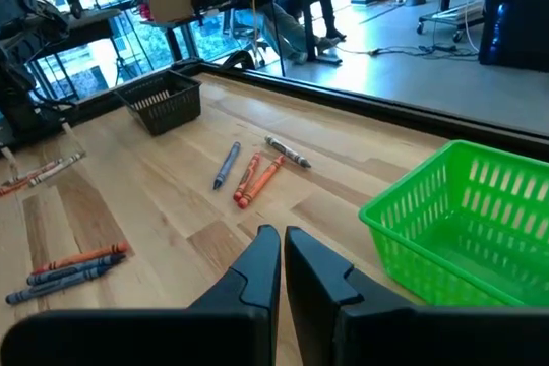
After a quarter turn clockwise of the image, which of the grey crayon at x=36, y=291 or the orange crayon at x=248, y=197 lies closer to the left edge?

The grey crayon

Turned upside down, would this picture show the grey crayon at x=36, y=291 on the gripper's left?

No

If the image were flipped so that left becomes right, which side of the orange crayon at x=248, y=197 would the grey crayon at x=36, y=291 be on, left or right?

Right

